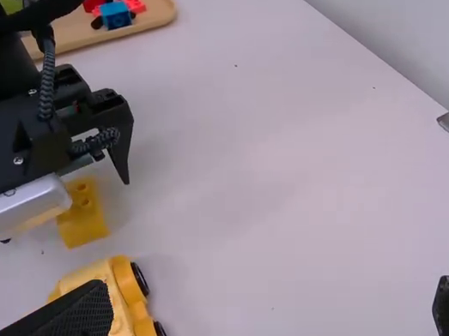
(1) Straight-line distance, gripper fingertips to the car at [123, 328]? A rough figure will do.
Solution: about 16 cm
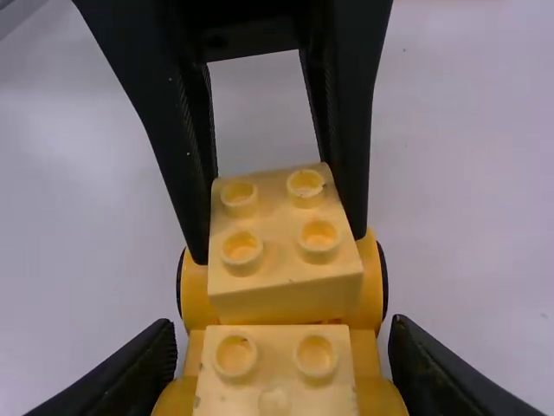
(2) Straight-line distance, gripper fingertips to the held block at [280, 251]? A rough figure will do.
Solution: about 3 cm
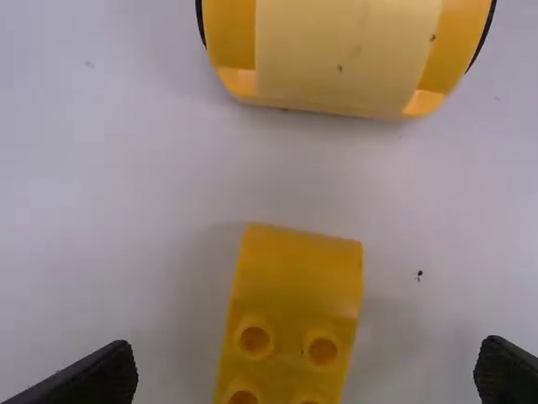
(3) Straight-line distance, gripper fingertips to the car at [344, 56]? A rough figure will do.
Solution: about 7 cm
